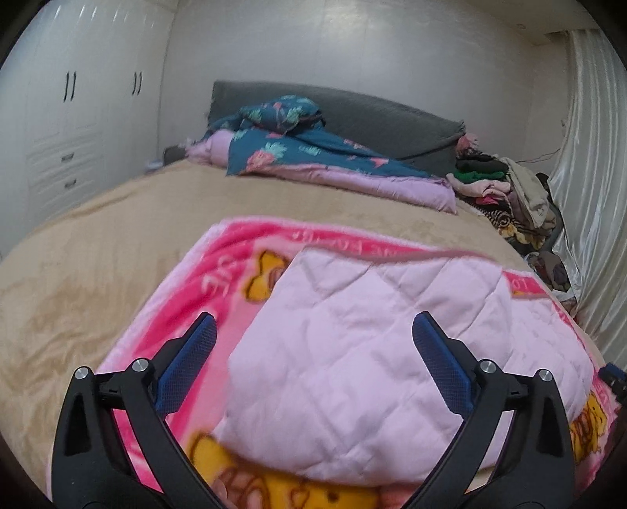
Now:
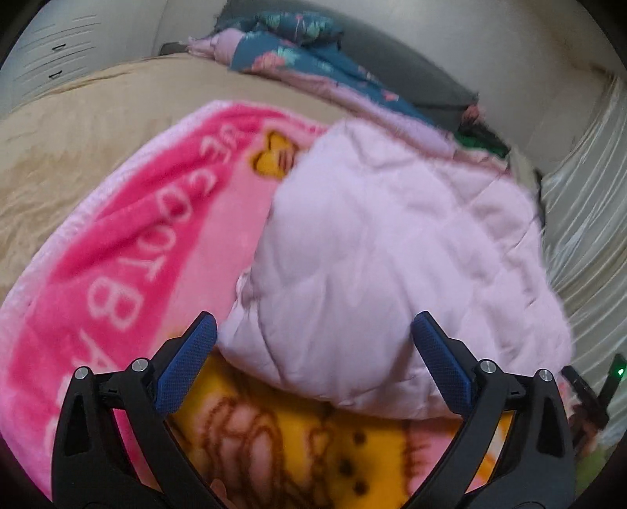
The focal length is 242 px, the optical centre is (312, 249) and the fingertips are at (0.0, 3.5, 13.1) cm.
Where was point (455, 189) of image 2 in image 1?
[403, 291]
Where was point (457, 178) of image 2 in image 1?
[404, 280]
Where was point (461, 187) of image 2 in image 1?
[408, 288]
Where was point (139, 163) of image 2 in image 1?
[158, 304]
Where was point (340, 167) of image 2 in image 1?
[291, 306]
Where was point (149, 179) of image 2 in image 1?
[167, 320]
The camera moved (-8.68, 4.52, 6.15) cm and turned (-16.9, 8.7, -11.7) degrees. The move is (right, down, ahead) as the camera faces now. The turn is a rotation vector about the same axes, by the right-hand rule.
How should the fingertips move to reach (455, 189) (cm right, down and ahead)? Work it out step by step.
Match in image 1: (403, 291)
Lens distortion: too large to triangulate
Depth by eye ≈ 19.2 cm
Right of the camera ≈ 13.3 cm
Down from the camera ≈ -5.6 cm
Offset = (right, down, depth) - fingertips = (13.3, -5.6, 19.2) - (0.0, 3.5, 13.1) = (13.3, -9.1, 6.1) cm
Is that point where the fingertips would close? no
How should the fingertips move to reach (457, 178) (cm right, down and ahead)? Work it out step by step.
Match in image 1: (404, 280)
Lens distortion: too large to triangulate
Depth by eye ≈ 19.4 cm
Right of the camera ≈ 13.8 cm
Down from the camera ≈ -6.8 cm
Offset = (right, down, depth) - fingertips = (13.8, -6.8, 19.4) - (0.0, 3.5, 13.1) = (13.8, -10.3, 6.3) cm
Is that point where the fingertips would close? no
